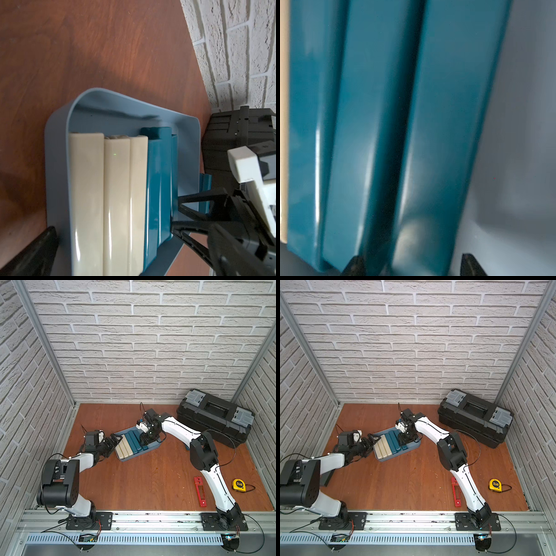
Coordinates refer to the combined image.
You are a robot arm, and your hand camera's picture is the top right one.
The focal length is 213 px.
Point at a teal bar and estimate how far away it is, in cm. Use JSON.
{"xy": [436, 158], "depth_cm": 7.7}
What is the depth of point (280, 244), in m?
0.142
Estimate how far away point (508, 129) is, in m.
0.100
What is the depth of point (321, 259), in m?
0.114
